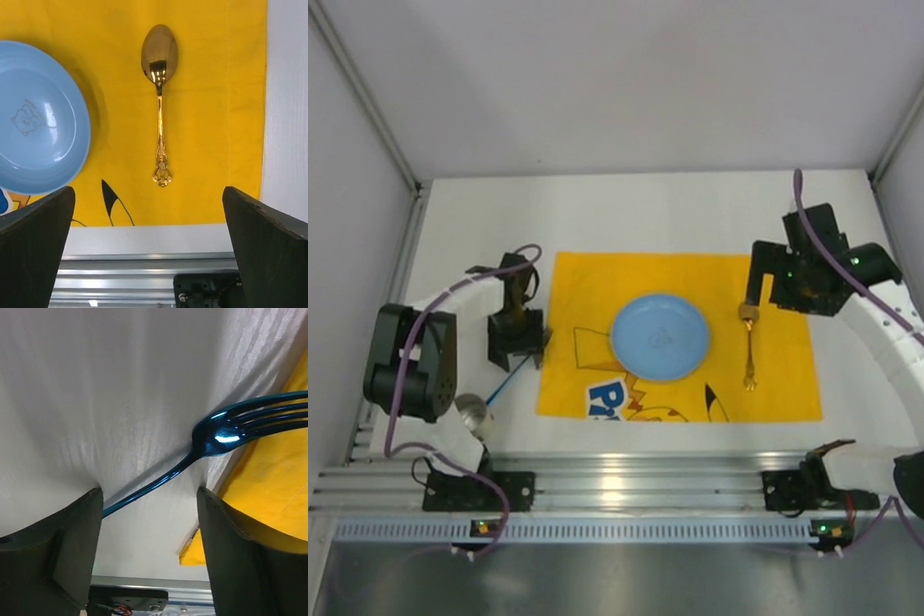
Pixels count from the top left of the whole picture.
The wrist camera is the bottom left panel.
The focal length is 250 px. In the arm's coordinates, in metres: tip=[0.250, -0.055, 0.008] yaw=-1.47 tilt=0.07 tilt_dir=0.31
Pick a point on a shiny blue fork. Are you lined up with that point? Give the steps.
Shiny blue fork: at (221, 433)
Going straight down, the gripper lands at: (149, 494)
Gap right in the image ≈ 0.031 m
Gap up in the image ≈ 0.051 m
Image right, in the arm's axes = (cos(yaw), sin(yaw)) = (cos(-1.47), sin(-1.47)) = (0.101, -0.995)
Image up, in the arm's axes = (-sin(yaw), cos(yaw)) = (0.995, 0.101)
Move = gap right · image right + gap up · image up = 0.031 · (0.101, -0.995) + 0.051 · (0.995, 0.101) = (0.054, -0.026) m
New position = tip + move = (0.250, -0.055) + (0.054, -0.026) = (0.304, -0.081) m
Length of the move = √(0.054² + (-0.026)²) = 0.060 m
Lined up (within 0.02 m)? 0.060 ≥ 0.02, so no
